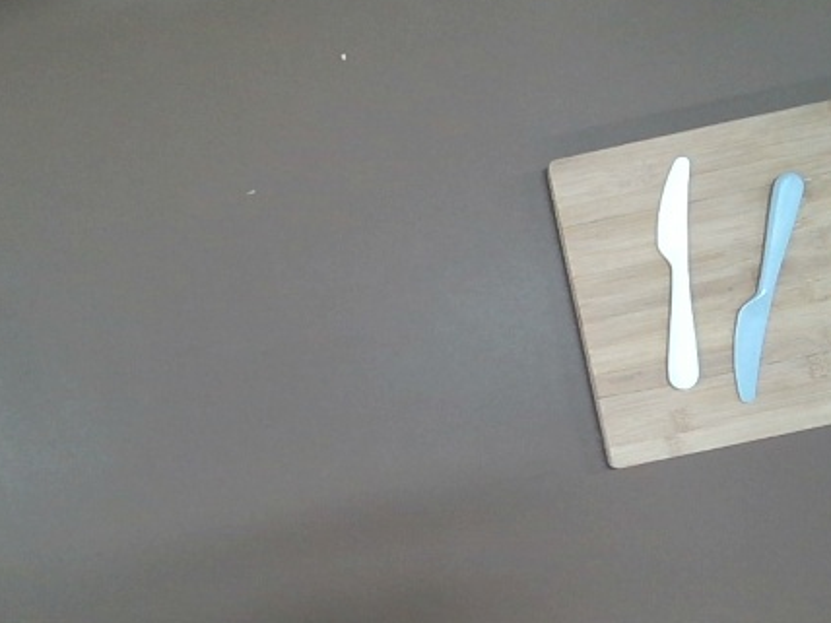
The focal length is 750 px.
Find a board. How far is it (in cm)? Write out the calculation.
Location: (802, 270)
Edges: (763, 115), (829, 423)
Size in the image = √((829 - 763)² + (423 - 115)²) = 315 px
Real size ≈ 23.9 cm
Depth = focal length × real size / size in the image = 750 × 23.9 / 315 = 56.9 cm
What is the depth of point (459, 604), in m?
0.588
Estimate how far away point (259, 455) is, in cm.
59.0
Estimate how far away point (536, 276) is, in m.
0.582
